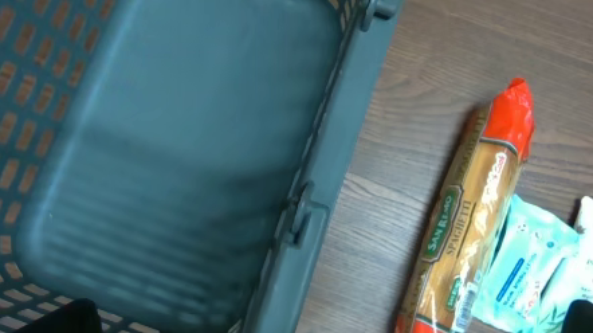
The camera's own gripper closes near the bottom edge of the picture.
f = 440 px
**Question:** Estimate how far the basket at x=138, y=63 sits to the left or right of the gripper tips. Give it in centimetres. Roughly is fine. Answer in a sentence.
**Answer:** I need to move sideways to line up with the basket at x=138, y=63, and the move is 19 cm to the left.

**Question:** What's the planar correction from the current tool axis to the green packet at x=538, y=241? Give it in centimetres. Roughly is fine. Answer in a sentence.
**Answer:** The in-plane displacement from the gripper axis to the green packet at x=538, y=241 amounts to 21 cm to the right and 18 cm down.

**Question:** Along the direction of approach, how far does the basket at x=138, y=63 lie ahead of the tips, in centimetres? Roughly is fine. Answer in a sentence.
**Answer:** To be level with the basket at x=138, y=63, the gripper must still advance 37 cm.

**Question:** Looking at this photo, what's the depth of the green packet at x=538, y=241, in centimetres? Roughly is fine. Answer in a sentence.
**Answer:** The z-distance from the camera to the green packet at x=538, y=241 is 42 cm.

